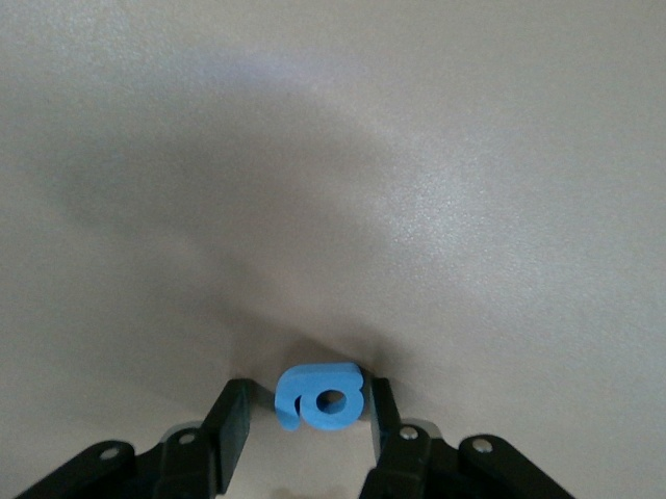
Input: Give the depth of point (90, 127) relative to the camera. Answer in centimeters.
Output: 13.6
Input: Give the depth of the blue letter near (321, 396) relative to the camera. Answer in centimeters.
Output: 15.3
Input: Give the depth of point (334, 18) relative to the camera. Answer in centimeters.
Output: 13.2
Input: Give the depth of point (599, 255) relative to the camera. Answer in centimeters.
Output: 14.9
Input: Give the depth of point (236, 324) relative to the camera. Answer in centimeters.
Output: 15.0
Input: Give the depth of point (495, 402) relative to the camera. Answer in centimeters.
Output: 15.8
